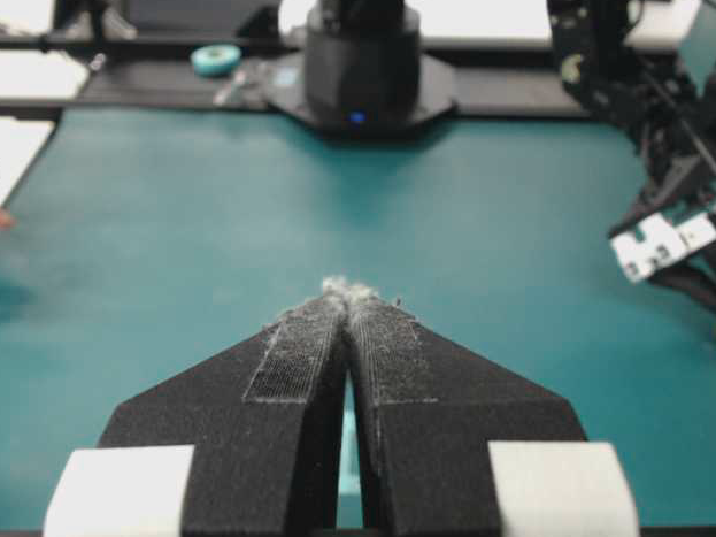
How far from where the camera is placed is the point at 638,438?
0.44 m

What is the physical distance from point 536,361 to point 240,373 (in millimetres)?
433

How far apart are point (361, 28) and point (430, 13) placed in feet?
1.11

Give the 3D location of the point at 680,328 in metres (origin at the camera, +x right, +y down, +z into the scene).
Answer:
(0.227, 0.042, 0.526)

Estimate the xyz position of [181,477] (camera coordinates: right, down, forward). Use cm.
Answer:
(-1.4, 1.7, 6.0)

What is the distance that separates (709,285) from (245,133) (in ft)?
1.52

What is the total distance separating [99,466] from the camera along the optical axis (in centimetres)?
6.2

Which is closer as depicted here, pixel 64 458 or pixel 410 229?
pixel 64 458

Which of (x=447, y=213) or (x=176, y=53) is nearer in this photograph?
(x=447, y=213)

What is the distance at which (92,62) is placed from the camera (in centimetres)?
88.1

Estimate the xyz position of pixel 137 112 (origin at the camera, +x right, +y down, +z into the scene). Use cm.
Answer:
(-23.1, -16.4, 78.4)

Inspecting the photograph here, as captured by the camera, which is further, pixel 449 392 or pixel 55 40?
pixel 55 40

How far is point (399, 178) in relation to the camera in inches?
27.33

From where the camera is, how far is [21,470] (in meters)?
0.41

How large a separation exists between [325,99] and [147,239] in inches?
9.65

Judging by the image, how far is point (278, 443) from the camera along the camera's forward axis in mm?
66

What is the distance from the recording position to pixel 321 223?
62.7 cm

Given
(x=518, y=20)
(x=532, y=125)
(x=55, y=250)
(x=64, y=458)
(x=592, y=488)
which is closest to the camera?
(x=592, y=488)

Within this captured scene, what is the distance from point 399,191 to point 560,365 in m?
0.24

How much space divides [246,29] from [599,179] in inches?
19.78

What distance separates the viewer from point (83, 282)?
0.55 m

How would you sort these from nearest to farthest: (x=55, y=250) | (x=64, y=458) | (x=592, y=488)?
(x=592, y=488) < (x=64, y=458) < (x=55, y=250)

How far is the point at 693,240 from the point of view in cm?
44.8
